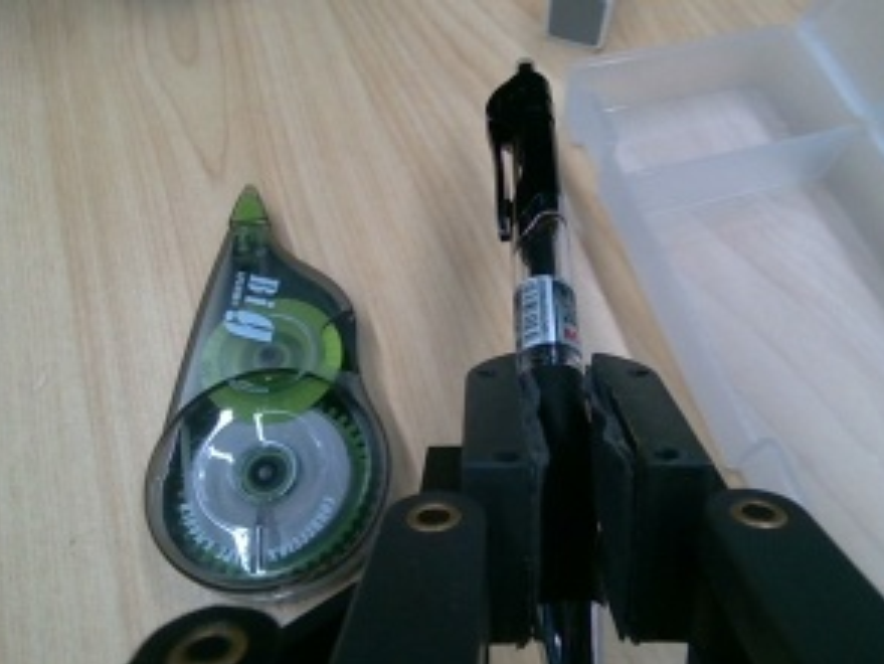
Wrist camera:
**Question:** After a pan to centre the green correction-tape dispenser located at <267, 481> that goes twice as far as needed, on which side of centre does the green correction-tape dispenser located at <267, 481> end up, right or left?
**Answer:** right

**Question:** If a person described the green correction-tape dispenser located at <267, 481> as being to the left of the pen located at <541, 218> here, did they make an error?
**Answer:** no

